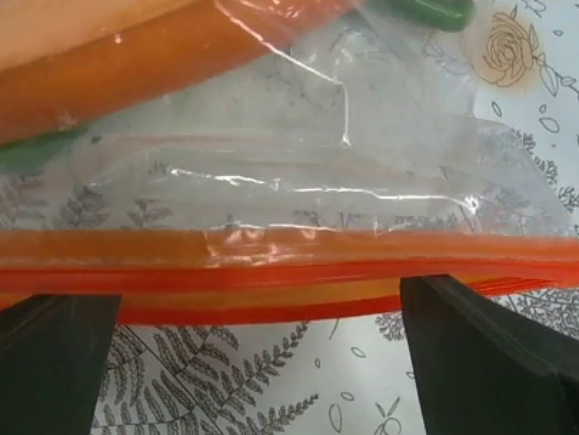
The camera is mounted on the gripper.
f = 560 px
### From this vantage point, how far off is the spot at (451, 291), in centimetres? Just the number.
12

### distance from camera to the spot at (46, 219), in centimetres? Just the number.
17

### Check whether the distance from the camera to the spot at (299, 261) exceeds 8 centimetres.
yes

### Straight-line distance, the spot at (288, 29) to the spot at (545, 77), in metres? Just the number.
0.10

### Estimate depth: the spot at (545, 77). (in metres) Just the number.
0.21

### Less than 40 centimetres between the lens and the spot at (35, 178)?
yes

